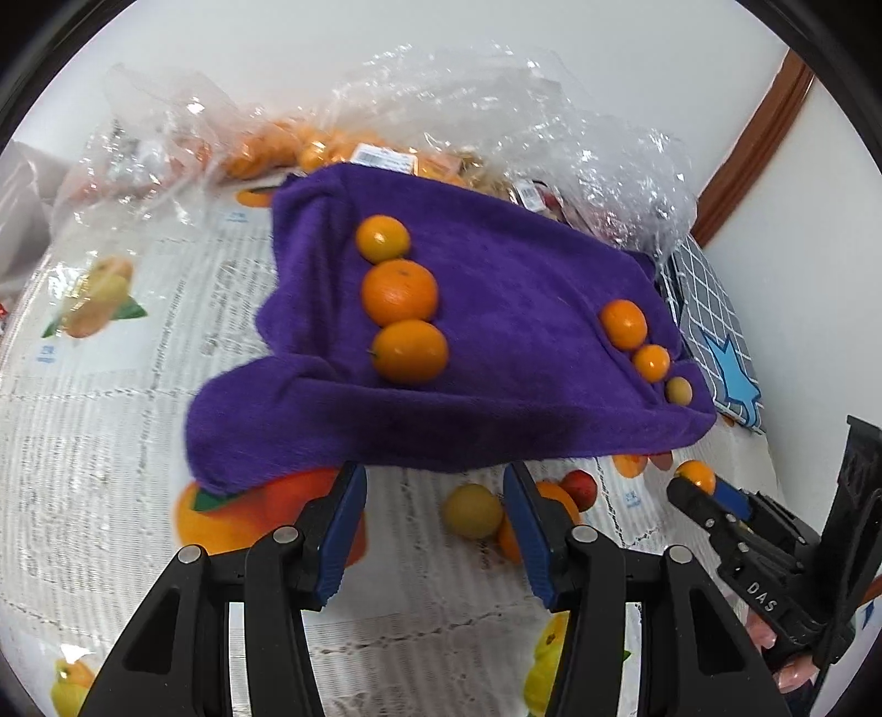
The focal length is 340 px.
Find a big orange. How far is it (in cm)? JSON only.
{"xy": [399, 289], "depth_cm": 16.7}
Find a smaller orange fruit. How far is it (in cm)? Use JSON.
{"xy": [650, 359], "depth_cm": 23.5}
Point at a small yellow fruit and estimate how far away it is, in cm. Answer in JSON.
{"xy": [473, 511], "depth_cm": 13.3}
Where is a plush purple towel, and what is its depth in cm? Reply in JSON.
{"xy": [534, 381], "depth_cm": 20.5}
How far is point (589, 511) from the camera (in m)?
0.174
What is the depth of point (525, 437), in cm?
15.8
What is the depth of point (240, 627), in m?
0.089
